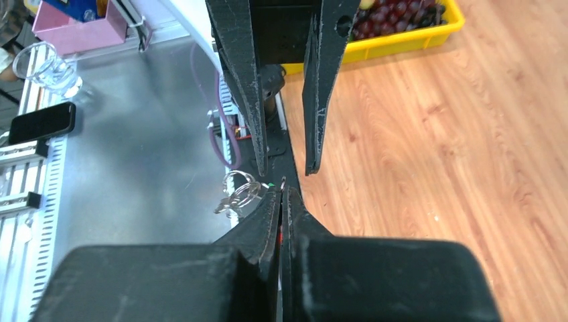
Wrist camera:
Q: What's the distance from my viewpoint to the point at (x=527, y=110)?
[1] 52.7 centimetres
[2] 34.2 centimetres
[3] 22.2 centimetres
[4] 14.4 centimetres
A: 1
Q: How much is the distance from the point at (x=527, y=110) to the point at (x=51, y=186)?
[1] 43.5 centimetres
[2] 136.5 centimetres
[3] 63.7 centimetres
[4] 93.3 centimetres
A: 4
Q: Any idea how far the point at (x=151, y=111) is from the point at (x=527, y=88)?
[1] 18.5 centimetres
[2] 37.3 centimetres
[3] 75.2 centimetres
[4] 9.2 centimetres
A: 3
